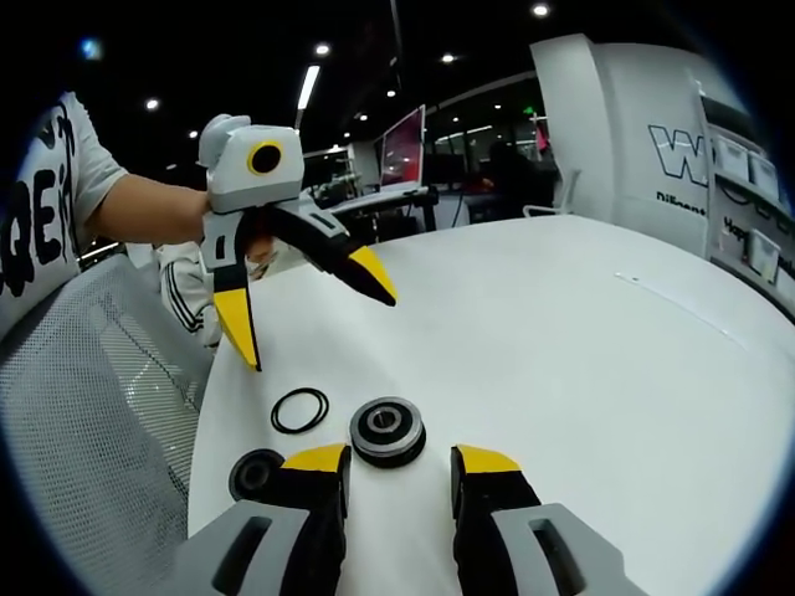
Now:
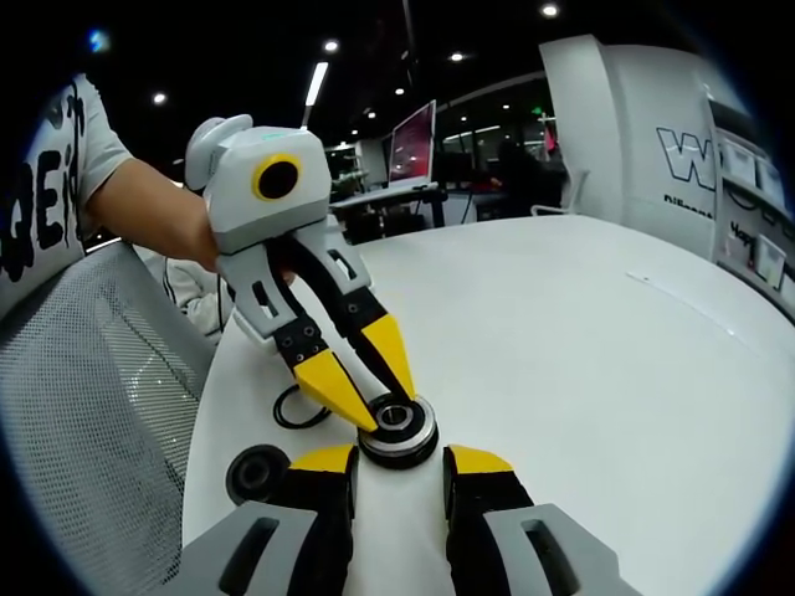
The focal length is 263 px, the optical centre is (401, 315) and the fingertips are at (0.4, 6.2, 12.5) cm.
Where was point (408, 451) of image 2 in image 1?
[397, 452]
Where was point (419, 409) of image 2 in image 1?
[407, 412]
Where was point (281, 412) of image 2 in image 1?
[278, 418]
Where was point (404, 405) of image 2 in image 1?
[393, 409]
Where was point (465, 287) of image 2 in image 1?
[454, 291]
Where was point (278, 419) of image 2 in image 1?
[276, 424]
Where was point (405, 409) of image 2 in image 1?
[394, 412]
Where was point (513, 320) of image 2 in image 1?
[501, 324]
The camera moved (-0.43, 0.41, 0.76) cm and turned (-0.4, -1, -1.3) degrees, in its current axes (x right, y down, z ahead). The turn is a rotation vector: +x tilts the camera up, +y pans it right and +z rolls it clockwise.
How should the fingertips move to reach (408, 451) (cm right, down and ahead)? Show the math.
Match in image 1: (397, 452)
Lens distortion: small
Corrected for the turn = (397, 452) rotated by (0.4, 1, 1.3) degrees = (399, 450)
Shift in x = 399 - 408 = -9 px, too small to triangulate
Depth: about 11.5 cm
Right of the camera: about 0.3 cm
Down from the camera: about 6.6 cm
Offset = (right, down, depth) - fingertips = (0.3, 6.6, 11.5) - (0.4, 6.2, 12.5) = (-0.1, 0.4, -1.0) cm
Between the fingers? yes
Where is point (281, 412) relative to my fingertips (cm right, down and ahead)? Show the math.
Match in image 1: (278, 418)
Lens distortion: too large to triangulate
Depth: about 16.3 cm
Right of the camera: about -8.5 cm
Down from the camera: about 6.9 cm
Offset = (right, down, depth) - fingertips = (-8.5, 6.9, 16.3) - (0.4, 6.2, 12.5) = (-8.9, 0.7, 3.8) cm
Between the fingers? no
